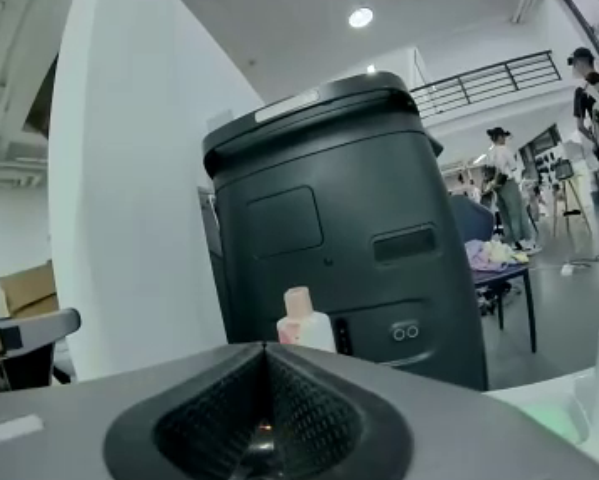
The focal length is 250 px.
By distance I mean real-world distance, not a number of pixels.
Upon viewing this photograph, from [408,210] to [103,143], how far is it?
1.784 ft

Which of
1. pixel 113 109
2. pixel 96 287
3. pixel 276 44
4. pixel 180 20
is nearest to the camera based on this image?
pixel 96 287

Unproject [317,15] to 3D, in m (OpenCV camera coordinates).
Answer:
(0.458, -4.014, 3.601)

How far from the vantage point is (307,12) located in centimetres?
348.7

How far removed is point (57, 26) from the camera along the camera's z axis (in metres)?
0.817

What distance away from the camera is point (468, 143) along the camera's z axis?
4.385 m

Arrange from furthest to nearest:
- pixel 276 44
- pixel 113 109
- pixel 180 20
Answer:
pixel 276 44 > pixel 180 20 > pixel 113 109

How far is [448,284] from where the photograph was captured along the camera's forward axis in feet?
1.473

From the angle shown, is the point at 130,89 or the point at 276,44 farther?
the point at 276,44

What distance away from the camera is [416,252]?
1.503ft

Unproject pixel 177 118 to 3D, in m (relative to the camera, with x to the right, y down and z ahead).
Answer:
(-0.264, -0.265, 0.473)

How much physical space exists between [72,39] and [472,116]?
5.910 m

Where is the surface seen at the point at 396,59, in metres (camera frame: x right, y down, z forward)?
(2.263, -3.886, 4.682)

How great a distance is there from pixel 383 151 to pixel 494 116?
5637 millimetres

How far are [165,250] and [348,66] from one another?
19.893ft

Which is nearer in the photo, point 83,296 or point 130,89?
point 83,296

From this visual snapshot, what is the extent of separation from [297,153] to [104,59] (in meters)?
0.425

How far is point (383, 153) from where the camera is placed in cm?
46.8

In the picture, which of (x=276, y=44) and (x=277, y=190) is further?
(x=276, y=44)

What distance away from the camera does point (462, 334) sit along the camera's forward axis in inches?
17.45

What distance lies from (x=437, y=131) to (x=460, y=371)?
528.8 cm

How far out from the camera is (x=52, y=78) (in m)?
1.192

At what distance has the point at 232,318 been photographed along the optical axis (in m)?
0.573
